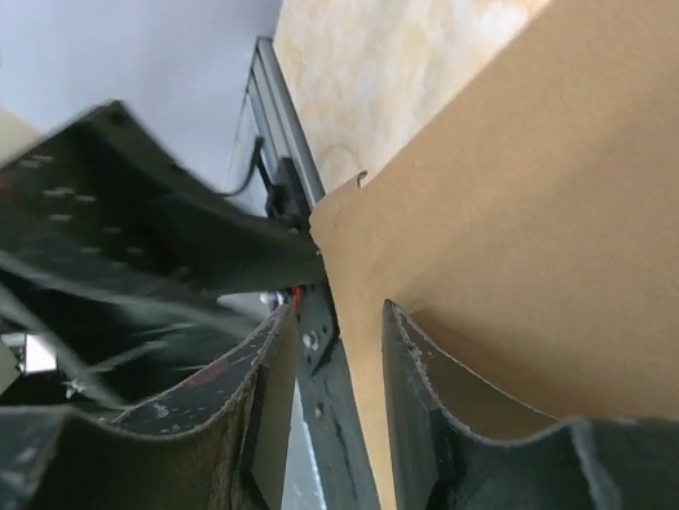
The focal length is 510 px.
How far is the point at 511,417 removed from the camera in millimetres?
72

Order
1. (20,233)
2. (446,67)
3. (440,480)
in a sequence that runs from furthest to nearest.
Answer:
(446,67) → (20,233) → (440,480)

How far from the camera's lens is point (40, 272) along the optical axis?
0.170 m

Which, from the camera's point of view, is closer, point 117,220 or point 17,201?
point 17,201

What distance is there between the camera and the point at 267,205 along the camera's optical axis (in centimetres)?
47.3

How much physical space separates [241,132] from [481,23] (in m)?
0.492

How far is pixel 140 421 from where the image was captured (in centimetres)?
6.9

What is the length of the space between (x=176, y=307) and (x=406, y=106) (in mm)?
177

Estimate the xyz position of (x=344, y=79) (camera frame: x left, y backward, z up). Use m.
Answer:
(-0.004, -0.369, 0.128)

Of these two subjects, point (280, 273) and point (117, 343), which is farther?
point (280, 273)

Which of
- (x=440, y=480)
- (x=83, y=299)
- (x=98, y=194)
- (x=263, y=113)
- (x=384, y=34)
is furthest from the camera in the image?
(x=263, y=113)

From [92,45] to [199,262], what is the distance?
45.2cm

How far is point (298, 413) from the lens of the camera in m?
0.429

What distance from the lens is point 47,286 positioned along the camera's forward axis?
0.607ft

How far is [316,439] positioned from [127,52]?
0.473m

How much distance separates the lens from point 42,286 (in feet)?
0.603

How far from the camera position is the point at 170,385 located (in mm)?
208

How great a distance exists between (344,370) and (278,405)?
249 millimetres

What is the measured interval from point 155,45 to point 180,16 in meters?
0.046

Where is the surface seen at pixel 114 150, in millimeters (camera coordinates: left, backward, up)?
(94, -211, 43)

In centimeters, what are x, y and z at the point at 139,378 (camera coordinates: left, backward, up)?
(8.1, -20.6, -5.0)

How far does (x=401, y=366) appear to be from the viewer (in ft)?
0.331

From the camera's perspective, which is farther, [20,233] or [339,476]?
[339,476]
